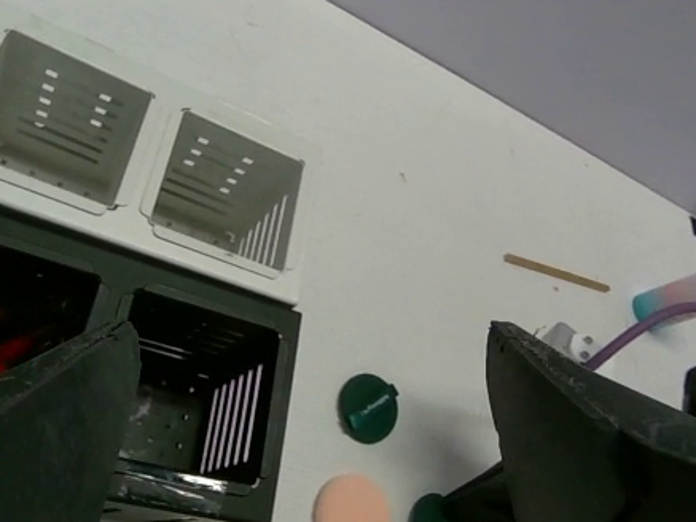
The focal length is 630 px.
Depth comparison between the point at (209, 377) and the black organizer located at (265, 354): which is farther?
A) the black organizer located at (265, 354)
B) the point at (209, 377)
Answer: B
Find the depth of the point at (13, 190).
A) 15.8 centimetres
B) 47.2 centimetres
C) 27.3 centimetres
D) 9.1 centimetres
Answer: C
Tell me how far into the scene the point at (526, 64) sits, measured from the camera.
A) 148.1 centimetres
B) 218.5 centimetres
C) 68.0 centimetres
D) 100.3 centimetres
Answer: C
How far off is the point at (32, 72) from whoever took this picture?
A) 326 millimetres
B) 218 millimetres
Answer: A
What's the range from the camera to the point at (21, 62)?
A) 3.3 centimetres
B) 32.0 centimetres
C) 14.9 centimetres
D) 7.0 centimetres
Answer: B
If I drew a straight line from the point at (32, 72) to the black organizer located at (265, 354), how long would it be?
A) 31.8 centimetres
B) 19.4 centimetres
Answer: B
